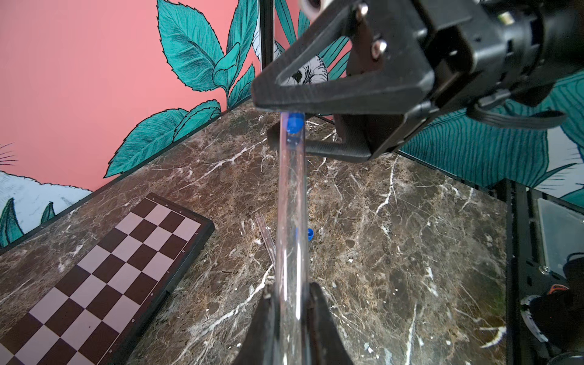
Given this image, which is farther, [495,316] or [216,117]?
[216,117]

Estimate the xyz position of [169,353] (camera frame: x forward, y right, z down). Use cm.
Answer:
(27.2, -15.6, 22.0)

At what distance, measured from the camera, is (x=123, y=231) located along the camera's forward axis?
34.4 cm

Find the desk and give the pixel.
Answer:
(395, 220)

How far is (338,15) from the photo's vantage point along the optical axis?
4.15 inches

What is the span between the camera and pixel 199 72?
0.545 metres

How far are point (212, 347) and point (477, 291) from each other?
42.4cm

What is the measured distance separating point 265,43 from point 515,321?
823 millimetres

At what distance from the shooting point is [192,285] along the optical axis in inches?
12.80

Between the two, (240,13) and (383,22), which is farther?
(240,13)

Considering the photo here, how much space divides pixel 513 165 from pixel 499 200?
0.313 feet

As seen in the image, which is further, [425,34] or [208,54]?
[208,54]

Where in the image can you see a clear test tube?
[290,206]

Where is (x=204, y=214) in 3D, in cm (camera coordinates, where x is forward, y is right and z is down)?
(40.4, -16.3, 7.0)

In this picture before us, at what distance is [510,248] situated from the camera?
390 millimetres

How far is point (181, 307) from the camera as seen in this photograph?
306mm

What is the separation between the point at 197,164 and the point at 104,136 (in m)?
0.186

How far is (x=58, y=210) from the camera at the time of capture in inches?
16.24

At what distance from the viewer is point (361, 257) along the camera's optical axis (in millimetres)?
366
